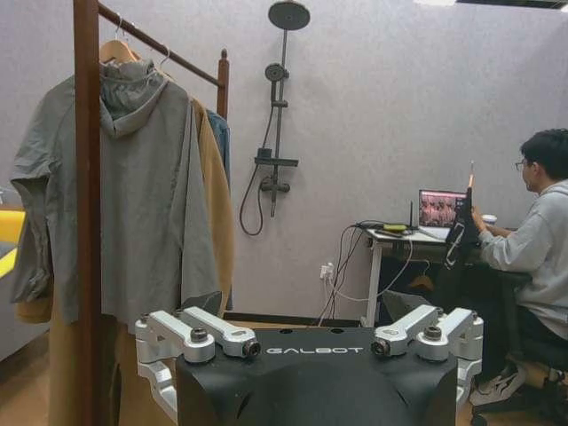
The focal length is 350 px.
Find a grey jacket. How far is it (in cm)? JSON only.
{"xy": [158, 257], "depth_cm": 90.0}
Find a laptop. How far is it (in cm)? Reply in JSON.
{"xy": [438, 206], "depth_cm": 214.6}
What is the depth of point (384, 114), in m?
2.268
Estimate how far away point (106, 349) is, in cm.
100.9
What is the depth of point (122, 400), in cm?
103.9
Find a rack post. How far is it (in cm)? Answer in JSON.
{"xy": [91, 186], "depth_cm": 83.3}
